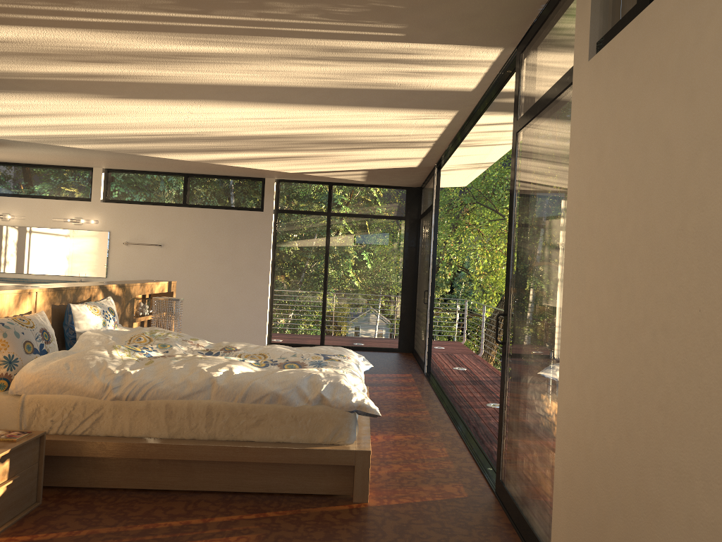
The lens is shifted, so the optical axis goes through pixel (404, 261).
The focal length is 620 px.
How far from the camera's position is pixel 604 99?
2049 mm

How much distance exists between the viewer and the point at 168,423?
3.23 m

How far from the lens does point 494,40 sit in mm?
3330

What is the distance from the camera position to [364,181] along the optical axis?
8.33 metres

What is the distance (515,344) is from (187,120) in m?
2.72

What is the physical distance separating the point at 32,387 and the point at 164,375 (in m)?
0.65

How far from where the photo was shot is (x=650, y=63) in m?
1.72

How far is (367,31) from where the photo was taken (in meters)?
3.02

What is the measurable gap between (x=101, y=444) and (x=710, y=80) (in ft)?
10.2

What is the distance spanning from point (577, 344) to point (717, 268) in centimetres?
88

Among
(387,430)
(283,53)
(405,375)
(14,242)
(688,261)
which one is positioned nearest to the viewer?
(688,261)

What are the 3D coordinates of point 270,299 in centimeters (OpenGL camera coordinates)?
(-199, -56, -922)

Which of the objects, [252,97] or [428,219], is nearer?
[252,97]

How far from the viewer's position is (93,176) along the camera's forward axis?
29.5 feet

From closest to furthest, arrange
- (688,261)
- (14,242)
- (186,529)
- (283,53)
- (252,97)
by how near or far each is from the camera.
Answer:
(688,261)
(186,529)
(283,53)
(252,97)
(14,242)

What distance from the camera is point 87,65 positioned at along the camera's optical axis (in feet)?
10.1

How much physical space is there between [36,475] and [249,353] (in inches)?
60.5

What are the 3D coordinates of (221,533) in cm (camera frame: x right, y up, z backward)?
(-81, -120, -275)

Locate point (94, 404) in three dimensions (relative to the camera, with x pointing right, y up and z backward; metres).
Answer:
(-1.60, -0.73, -3.21)

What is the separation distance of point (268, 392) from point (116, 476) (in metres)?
0.87

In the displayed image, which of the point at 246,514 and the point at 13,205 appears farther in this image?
the point at 13,205

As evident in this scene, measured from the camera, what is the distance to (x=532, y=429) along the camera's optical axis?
2793 mm

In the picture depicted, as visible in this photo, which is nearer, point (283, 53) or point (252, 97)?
point (283, 53)
